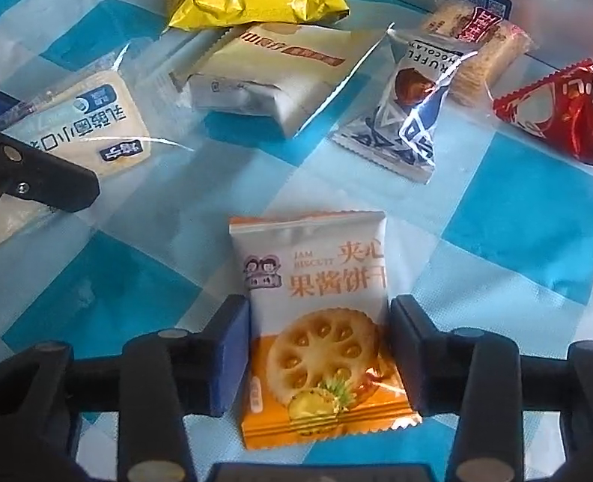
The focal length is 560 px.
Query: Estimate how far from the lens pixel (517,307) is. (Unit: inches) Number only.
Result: 7
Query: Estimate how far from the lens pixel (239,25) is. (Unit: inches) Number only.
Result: 10
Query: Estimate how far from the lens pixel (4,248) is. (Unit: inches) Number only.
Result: 8
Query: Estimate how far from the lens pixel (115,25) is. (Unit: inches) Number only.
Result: 11
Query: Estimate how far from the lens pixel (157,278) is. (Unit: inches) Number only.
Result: 7
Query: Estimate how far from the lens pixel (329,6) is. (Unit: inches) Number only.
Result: 9
